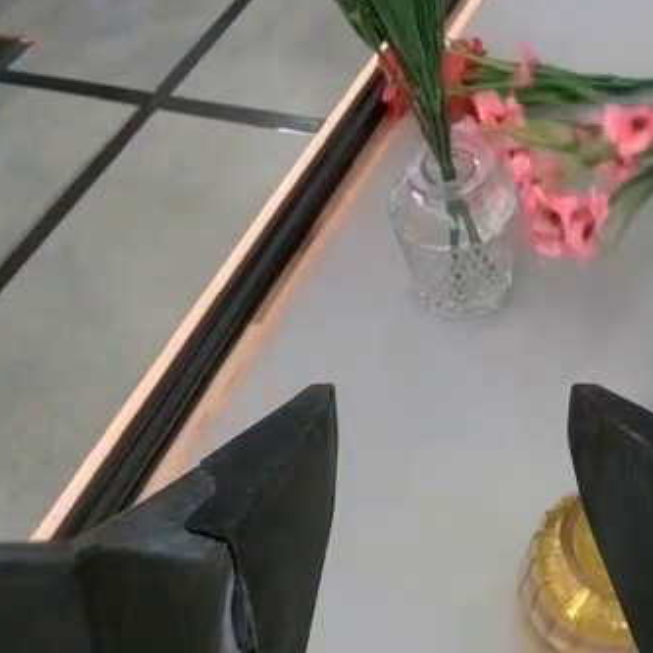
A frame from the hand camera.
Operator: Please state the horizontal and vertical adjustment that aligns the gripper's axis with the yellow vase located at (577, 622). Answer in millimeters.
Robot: To center the yellow vase located at (577, 622) on the tool axis, the gripper moves 53 millimeters to the right and 123 millimeters down.
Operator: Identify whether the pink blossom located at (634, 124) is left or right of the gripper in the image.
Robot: For the pink blossom located at (634, 124), it's right.
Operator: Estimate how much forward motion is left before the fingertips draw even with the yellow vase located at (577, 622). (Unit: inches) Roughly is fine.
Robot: Around 3 inches forward.
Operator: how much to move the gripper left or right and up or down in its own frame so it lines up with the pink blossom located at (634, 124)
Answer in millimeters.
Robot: Move the gripper 132 millimeters to the right and 29 millimeters up.
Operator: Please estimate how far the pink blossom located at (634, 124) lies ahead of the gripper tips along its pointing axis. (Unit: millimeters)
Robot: The pink blossom located at (634, 124): 296 millimeters.
